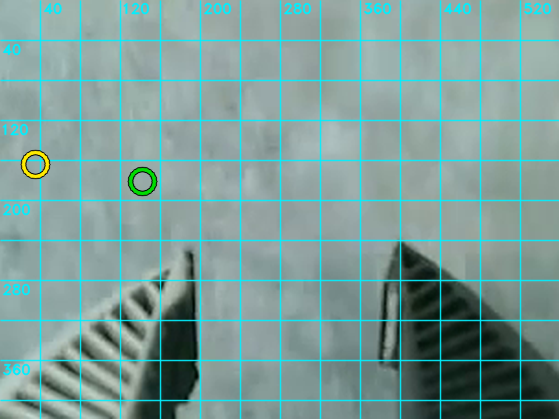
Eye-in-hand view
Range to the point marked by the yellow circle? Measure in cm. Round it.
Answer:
18
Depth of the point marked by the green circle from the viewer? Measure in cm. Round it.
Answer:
18
